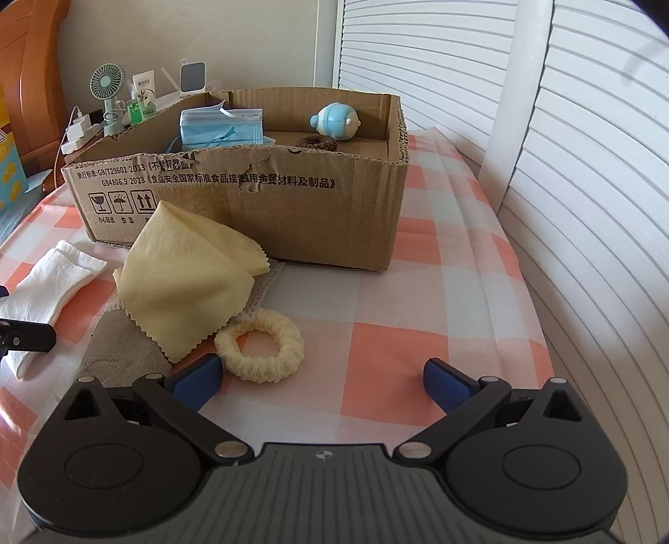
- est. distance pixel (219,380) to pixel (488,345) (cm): 14.6
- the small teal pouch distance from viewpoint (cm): No small teal pouch in view
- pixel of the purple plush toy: Not in view
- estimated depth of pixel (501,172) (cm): 30.1
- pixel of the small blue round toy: (336,121)
